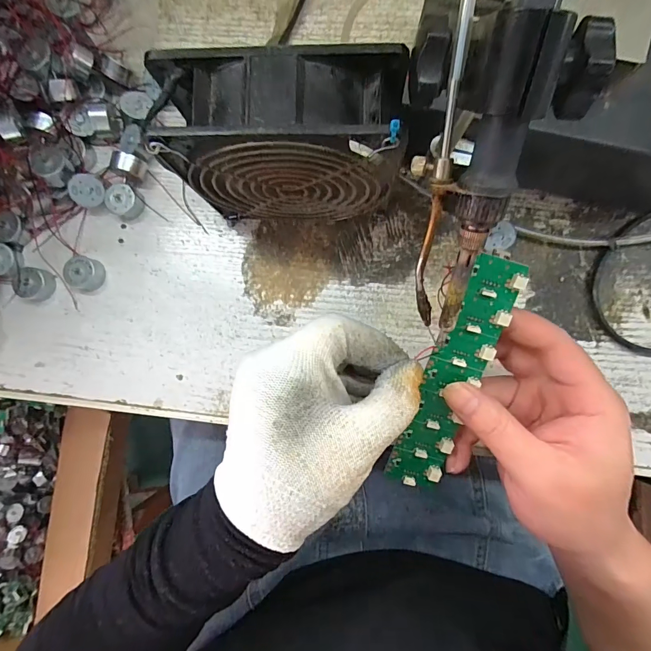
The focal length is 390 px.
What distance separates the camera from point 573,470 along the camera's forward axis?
0.18 meters

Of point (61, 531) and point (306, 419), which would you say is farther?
point (61, 531)

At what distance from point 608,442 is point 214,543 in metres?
0.20

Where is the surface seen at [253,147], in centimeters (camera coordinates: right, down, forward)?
(-3.3, -8.0, 17.4)

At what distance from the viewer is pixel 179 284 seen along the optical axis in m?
0.29

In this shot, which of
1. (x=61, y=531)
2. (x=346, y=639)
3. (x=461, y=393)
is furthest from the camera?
(x=61, y=531)

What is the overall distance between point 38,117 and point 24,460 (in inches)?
16.14

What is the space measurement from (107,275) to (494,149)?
0.27m

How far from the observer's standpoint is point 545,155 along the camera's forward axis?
280mm

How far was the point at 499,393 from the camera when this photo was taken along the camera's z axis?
0.23 meters

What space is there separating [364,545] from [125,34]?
1.585 ft

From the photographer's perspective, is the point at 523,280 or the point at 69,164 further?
the point at 69,164

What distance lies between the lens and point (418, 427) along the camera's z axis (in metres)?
0.22

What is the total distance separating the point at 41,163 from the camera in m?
0.27

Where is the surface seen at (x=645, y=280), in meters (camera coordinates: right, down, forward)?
(0.225, -0.032, 0.271)

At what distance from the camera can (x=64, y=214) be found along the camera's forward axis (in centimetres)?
29.3

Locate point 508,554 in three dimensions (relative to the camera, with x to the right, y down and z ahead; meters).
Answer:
(0.174, 0.218, 0.367)

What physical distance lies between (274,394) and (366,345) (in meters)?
0.05

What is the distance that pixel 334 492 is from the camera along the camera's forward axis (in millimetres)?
178

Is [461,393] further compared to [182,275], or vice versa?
[182,275]

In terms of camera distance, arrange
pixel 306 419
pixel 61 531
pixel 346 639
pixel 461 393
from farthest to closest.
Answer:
pixel 61 531 > pixel 346 639 > pixel 461 393 > pixel 306 419

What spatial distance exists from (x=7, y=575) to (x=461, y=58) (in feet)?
2.47

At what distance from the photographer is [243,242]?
0.29 m
